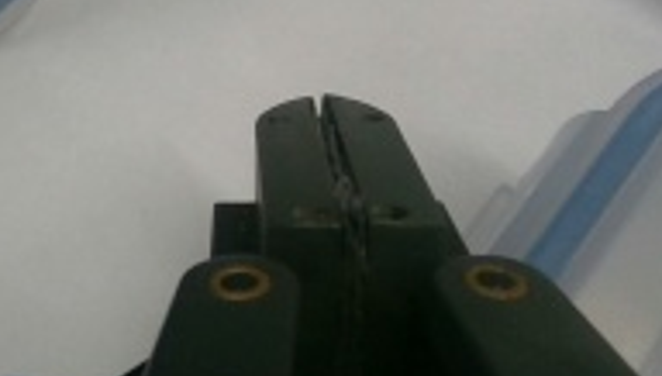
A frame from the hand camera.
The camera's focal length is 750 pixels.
From where the picture was taken, the spot at pixel (153,308) is about 5 inches away.
The picture puts the spot at pixel (643,336) at a depth of 6 inches.
The distance separating the spot at pixel (153,308) and the spot at pixel (643,336) is roughly 3 inches.
The spot at pixel (525,108) sits 6 inches from the camera.
